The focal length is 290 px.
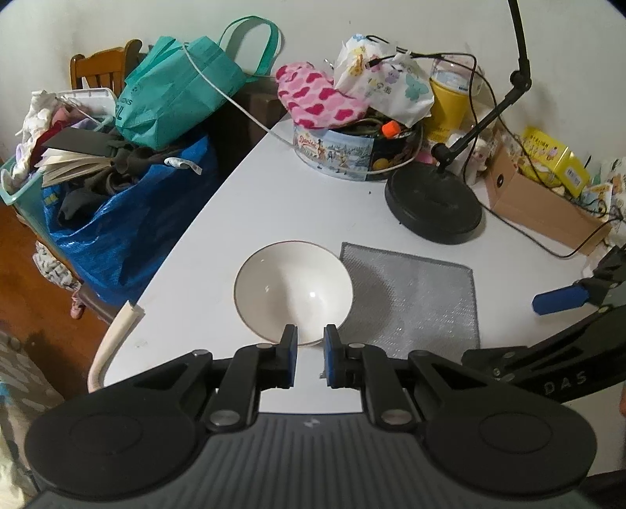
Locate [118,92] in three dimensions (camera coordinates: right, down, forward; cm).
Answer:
(-57.1, -50.0, 62.1)

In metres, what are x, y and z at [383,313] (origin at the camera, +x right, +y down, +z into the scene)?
(0.086, 0.062, 0.338)

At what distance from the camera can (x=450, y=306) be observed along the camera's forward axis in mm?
347

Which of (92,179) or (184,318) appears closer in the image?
(184,318)

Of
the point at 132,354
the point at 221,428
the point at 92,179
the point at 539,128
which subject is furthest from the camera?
the point at 539,128

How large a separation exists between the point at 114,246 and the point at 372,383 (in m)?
0.499

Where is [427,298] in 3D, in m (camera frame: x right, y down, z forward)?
(0.150, 0.048, 0.352)

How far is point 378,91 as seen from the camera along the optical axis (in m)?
0.397

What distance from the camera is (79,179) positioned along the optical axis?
1.265 ft

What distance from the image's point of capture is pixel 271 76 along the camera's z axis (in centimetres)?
58.0

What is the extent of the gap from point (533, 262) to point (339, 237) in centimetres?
34.9

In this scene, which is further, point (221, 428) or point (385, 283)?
point (385, 283)

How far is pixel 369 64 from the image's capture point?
34.4 centimetres

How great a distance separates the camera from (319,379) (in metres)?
0.291

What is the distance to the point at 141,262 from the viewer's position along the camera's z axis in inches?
18.65

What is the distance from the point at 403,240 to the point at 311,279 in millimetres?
162

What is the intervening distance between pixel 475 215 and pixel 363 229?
0.187 metres

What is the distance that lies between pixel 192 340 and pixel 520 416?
0.321 m

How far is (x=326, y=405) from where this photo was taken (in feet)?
0.902

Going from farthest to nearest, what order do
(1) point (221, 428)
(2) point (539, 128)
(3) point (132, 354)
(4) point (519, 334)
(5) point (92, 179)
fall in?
1. (2) point (539, 128)
2. (5) point (92, 179)
3. (4) point (519, 334)
4. (3) point (132, 354)
5. (1) point (221, 428)

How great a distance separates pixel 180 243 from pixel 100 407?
362 mm

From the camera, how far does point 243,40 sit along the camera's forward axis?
52.0cm
